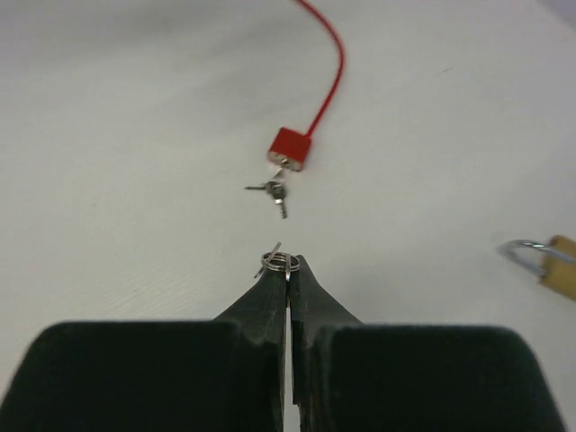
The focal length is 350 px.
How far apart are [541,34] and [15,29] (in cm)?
61.2

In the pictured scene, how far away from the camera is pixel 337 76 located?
0.379 m

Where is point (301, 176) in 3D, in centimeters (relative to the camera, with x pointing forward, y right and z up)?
(33.1, 1.0, 4.1)

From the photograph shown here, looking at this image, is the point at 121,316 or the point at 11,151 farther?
the point at 11,151

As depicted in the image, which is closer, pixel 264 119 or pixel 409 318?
pixel 409 318

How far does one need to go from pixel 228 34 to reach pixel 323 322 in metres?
0.404

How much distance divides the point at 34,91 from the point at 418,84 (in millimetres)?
402

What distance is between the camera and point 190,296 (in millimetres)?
283

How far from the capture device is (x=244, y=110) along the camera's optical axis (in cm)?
35.8

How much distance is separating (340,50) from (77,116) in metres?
0.285

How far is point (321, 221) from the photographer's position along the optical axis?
314 millimetres

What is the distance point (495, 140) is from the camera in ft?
1.182

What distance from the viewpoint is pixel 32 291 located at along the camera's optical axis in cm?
27.8

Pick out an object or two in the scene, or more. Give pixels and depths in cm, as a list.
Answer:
- key (277, 263): 13.2 cm
- brass padlock (551, 263): 29.8 cm
- red block (291, 148): 32.1 cm

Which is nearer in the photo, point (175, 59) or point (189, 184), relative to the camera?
point (189, 184)

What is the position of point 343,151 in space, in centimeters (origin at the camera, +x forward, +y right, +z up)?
(34.5, 5.1, 6.7)

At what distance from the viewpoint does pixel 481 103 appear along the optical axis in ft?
1.243

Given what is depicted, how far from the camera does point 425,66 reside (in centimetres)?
39.5
